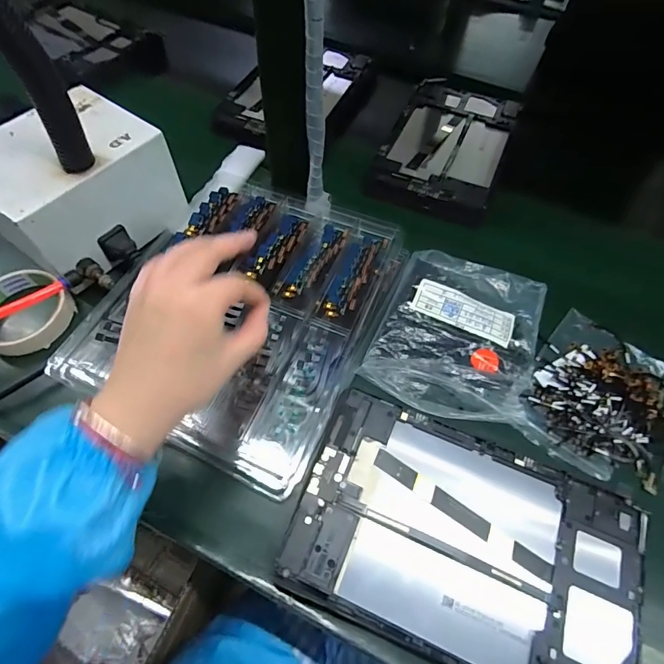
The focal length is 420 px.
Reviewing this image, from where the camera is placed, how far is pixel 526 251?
0.610 metres

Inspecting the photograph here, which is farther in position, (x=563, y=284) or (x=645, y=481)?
(x=563, y=284)

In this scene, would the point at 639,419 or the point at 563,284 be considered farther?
the point at 563,284

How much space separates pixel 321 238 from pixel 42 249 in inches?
10.06

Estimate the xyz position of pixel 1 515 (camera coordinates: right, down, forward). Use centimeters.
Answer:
(-16.4, 9.1, 20.8)

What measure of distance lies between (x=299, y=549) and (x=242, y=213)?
321 mm

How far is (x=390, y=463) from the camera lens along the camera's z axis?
1.065 ft

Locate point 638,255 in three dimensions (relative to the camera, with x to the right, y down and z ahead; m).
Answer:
(0.382, -0.096, 0.523)

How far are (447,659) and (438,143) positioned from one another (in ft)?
1.764

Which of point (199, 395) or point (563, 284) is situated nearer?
point (199, 395)

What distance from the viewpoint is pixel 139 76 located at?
2.144 ft

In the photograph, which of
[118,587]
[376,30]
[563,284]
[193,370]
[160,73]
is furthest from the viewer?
[376,30]

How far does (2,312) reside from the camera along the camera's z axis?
381 millimetres

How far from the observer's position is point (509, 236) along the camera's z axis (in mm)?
624

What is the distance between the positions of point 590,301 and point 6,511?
0.620 metres

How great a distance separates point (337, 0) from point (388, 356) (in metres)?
0.873

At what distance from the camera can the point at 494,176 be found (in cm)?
50.8

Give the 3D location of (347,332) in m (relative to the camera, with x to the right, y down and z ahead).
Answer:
(0.014, 0.001, 0.376)

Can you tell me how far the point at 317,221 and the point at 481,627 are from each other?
373mm

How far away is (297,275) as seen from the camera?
16.04 inches

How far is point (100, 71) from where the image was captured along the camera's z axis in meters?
0.612

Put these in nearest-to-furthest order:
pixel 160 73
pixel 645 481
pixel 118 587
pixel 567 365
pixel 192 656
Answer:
pixel 645 481 → pixel 567 365 → pixel 192 656 → pixel 160 73 → pixel 118 587

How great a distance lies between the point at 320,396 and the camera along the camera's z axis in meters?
0.346
